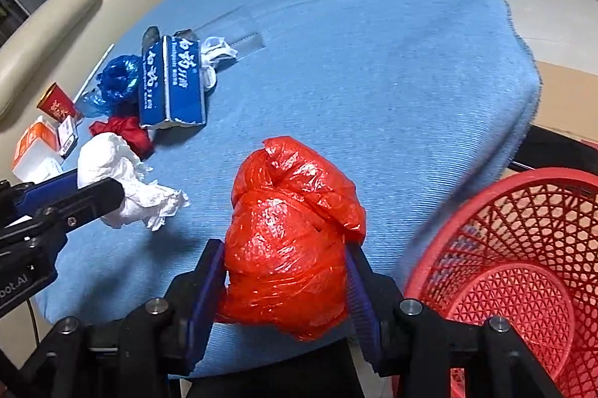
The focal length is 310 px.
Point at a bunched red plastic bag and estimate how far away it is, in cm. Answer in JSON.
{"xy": [289, 233], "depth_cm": 10.6}
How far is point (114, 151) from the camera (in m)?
0.165
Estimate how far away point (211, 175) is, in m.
0.257
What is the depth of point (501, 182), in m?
0.186
